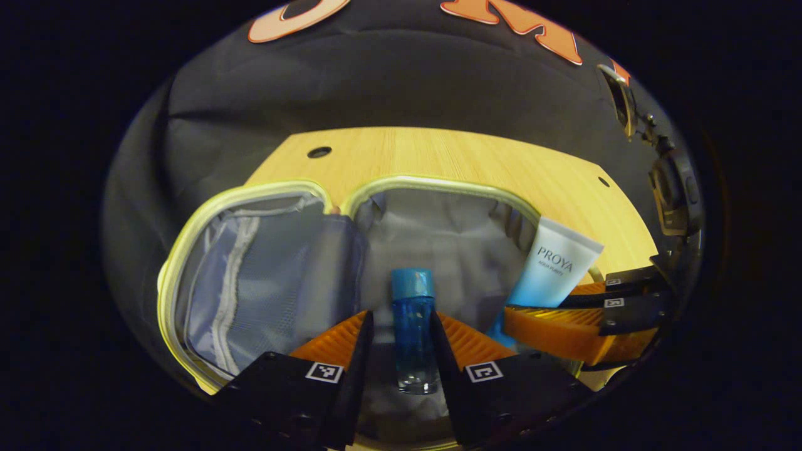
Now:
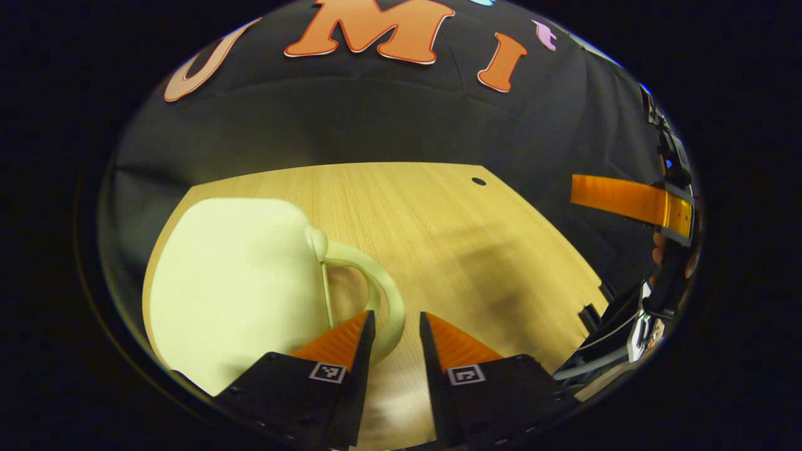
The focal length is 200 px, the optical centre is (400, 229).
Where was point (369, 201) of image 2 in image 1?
[527, 177]
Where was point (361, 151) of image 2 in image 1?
[512, 125]
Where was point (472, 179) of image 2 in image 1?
[599, 178]
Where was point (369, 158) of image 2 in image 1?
[517, 134]
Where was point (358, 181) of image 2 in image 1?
[508, 155]
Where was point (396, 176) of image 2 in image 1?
[541, 159]
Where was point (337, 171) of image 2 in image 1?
[483, 139]
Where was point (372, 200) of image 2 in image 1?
[529, 178]
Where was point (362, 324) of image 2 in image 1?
on the gripper
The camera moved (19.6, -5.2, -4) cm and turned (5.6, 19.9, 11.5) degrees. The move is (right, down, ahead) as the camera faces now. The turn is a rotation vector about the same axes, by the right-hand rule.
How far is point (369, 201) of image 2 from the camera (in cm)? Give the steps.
Same point in image 1: (527, 177)
Lens distortion: too large to triangulate
Estimated depth: about 50.9 cm
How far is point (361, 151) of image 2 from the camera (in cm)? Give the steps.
Same point in image 1: (512, 125)
Lens distortion: too large to triangulate
Estimated depth: about 55.3 cm
